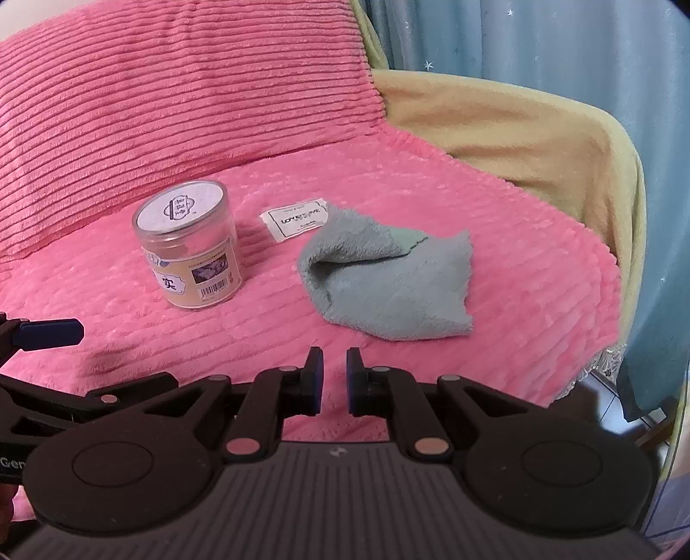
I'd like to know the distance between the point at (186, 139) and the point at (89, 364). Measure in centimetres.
39.9 cm
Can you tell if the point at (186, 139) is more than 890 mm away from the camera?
no
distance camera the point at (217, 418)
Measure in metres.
0.073 m
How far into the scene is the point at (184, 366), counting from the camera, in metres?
0.221 m
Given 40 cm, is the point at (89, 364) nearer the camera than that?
yes
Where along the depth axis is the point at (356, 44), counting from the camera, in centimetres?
56.4 cm
